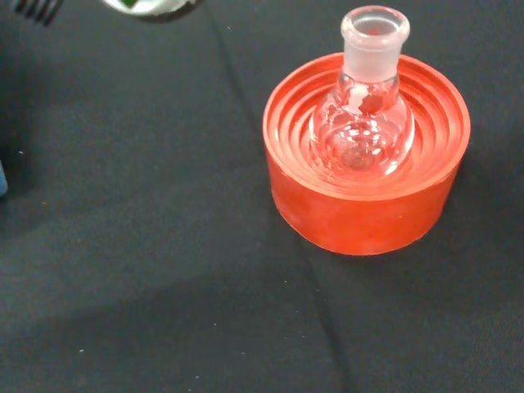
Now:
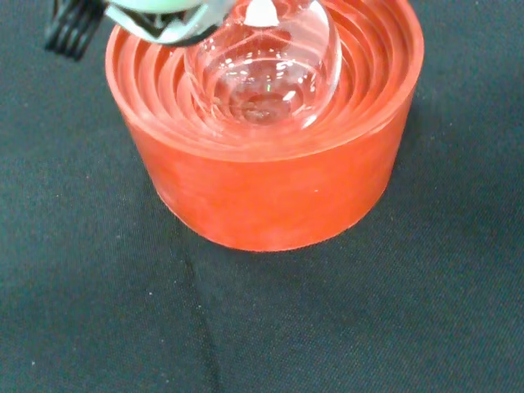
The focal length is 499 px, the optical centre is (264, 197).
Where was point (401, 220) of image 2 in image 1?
[452, 235]
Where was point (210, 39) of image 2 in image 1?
[330, 119]
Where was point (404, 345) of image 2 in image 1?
[456, 317]
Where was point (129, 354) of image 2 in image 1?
[277, 319]
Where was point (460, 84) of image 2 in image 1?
[493, 137]
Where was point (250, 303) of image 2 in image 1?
[352, 289]
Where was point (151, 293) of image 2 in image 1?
[285, 281]
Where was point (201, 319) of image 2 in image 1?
[320, 299]
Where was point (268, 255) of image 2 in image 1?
[362, 257]
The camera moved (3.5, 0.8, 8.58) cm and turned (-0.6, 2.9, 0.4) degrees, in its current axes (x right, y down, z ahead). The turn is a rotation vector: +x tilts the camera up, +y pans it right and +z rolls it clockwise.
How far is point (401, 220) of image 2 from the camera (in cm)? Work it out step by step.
Match in image 1: (452, 235)
Lens distortion: small
Corrected for the turn = (452, 235) rotated by (0.6, -2.9, -0.4) degrees = (424, 228)
Disparity in x = 424 - 401 = 23 px
Pixels from centre = 424 - 264 = 160 px
Depth = (focal length * move right - pixels from centre * move ahead) / disparity = (499 * 3.5 - 160 * 8.58) / 23 = (1746.5 - 1372.8) / 23 = 373.7 / 23 = 16.2 cm
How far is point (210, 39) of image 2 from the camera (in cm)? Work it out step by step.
Match in image 1: (330, 119)
Lens distortion: small
Corrected for the turn = (330, 119) rotated by (0.6, -2.9, -0.4) degrees = (304, 114)
Disparity in x = 304 - 210 = 94 px
Pixels from centre = 304 - 264 = 40 px
Depth = (focal length * move right - pixels from centre * move ahead) / disparity = (499 * 3.5 - 40 * 8.58) / 94 = (1746.5 - 343.2) / 94 = 1403.3 / 94 = 14.9 cm
